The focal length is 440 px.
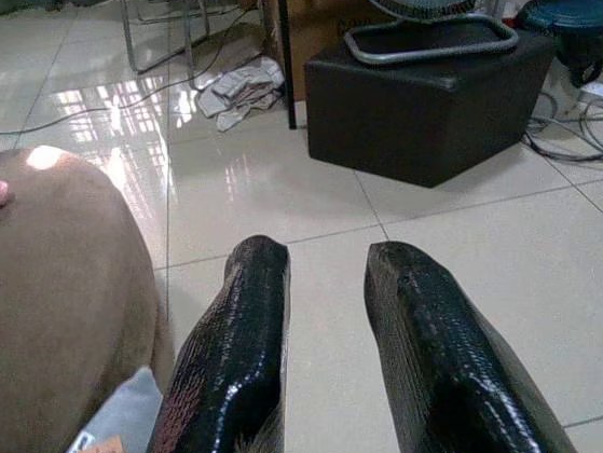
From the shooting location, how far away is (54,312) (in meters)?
0.515

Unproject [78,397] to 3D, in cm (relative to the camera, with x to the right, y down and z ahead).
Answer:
(-24.6, 18.8, 47.9)

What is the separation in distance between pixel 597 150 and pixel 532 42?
1.221ft

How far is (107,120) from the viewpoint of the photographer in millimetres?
1454

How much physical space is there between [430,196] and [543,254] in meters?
0.280

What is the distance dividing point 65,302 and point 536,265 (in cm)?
89.0

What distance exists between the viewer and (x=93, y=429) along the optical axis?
41.7cm

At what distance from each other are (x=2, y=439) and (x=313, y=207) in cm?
79.1

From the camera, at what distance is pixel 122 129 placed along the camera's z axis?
55.41 inches

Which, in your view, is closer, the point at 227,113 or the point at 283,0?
the point at 283,0

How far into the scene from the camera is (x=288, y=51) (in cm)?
122.1

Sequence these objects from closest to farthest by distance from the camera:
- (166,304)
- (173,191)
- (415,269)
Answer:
(415,269)
(166,304)
(173,191)

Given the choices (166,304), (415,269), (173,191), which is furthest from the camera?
(173,191)

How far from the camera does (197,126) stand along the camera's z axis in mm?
1391

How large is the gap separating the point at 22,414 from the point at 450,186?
99.8cm

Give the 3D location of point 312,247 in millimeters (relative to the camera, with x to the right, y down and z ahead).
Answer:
(24, 49, 1013)

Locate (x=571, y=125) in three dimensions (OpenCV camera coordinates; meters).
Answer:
(0.768, -0.287, 1.258)

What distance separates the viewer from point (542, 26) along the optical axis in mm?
1123

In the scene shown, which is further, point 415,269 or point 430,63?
point 430,63

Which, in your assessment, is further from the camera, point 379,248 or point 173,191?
point 173,191

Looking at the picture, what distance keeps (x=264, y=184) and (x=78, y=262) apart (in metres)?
0.654

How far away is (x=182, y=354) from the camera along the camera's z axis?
0.215ft

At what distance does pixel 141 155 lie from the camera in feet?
4.277
